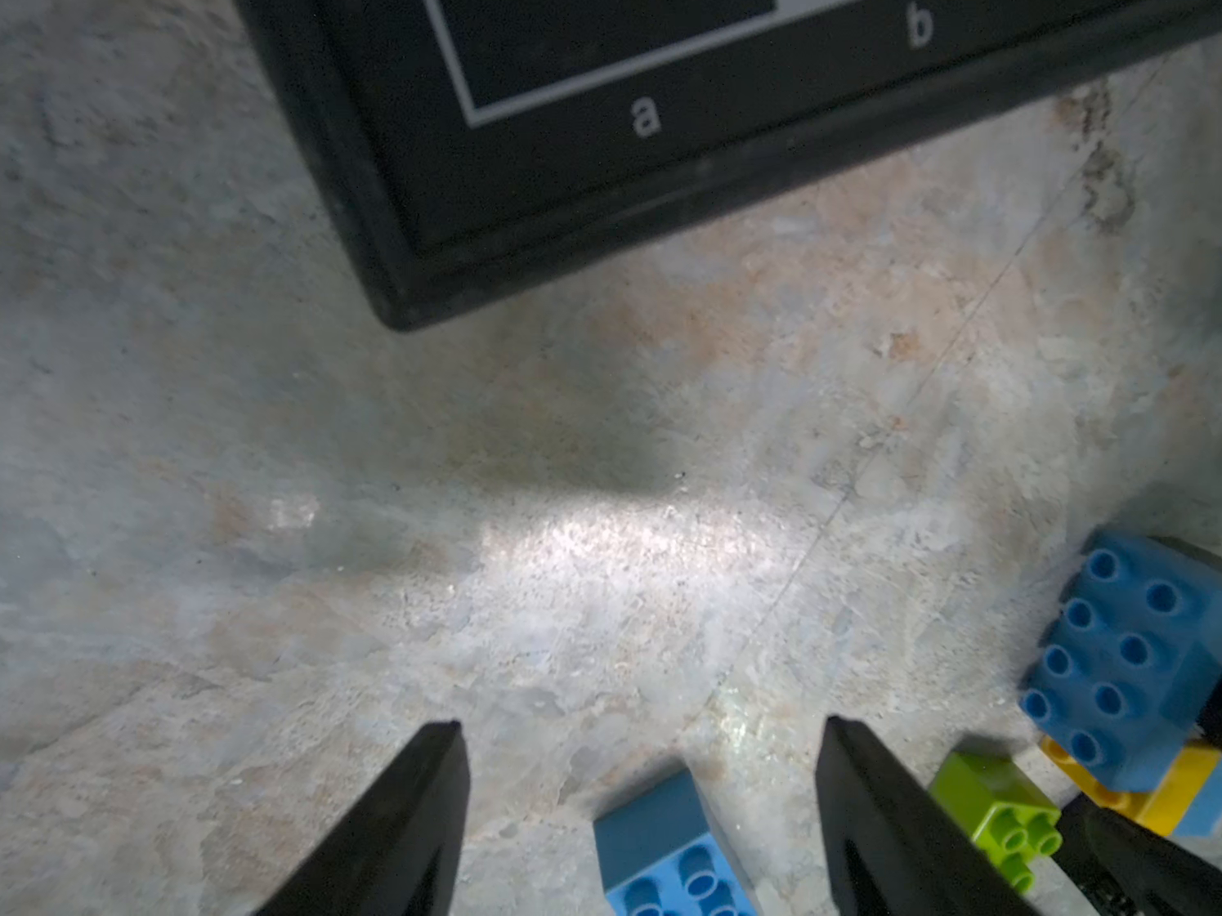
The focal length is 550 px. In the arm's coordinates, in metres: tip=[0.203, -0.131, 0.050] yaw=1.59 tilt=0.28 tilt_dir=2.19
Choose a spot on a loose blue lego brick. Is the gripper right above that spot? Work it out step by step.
Loose blue lego brick: pixel (671, 843)
Spot straight below the gripper: (598, 599)
Gap right in the image ≈ 0.015 m
Gap up in the image ≈ -0.061 m
Image right, in the arm's axes = (cos(yaw), sin(yaw)) = (cos(1.59), sin(1.59)) = (-0.019, 1.000)
Image up, in the arm's axes = (-sin(yaw), cos(yaw)) = (-1.000, -0.019)
Move = gap right × image right + gap up × image up = 0.015 × (-0.019, 1.000) + (-0.061) × (-1.000, -0.019) = (0.061, 0.016) m
New position = tip + move = (0.203, -0.131) + (0.061, 0.016) = (0.264, -0.115) m
Length of the move = √(0.061² + 0.016²) = 0.063 m
Lined up (within 0.02 m)? 0.063 ≥ 0.02, so no
